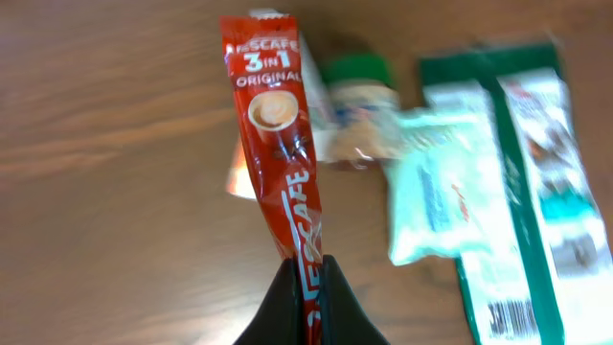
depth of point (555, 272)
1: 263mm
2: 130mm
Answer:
1
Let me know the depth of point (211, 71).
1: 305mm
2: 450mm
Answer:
1
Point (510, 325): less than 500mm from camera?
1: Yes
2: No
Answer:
1
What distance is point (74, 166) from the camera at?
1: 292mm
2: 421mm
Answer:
1
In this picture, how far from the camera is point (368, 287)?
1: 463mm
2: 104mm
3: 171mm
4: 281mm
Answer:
4
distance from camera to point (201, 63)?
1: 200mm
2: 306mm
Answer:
2
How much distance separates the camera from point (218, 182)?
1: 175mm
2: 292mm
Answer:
2
